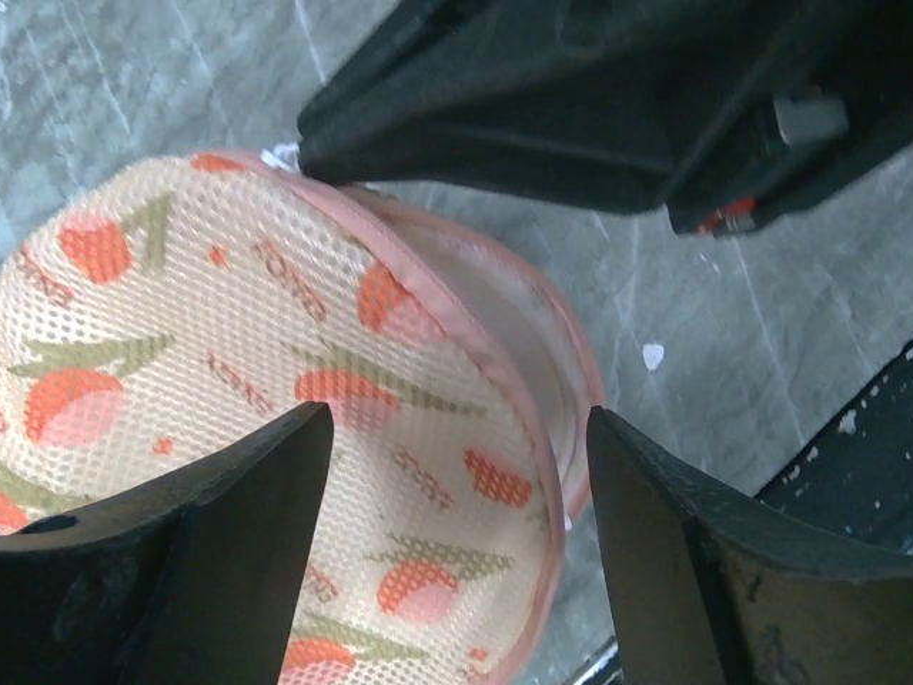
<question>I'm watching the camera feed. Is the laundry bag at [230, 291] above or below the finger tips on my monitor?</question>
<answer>above</answer>
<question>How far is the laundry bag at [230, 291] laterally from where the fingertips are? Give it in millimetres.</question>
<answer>left: 53</answer>
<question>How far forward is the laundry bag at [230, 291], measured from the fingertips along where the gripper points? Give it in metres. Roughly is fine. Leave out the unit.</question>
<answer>0.02</answer>
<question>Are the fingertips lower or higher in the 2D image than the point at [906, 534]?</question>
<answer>higher</answer>
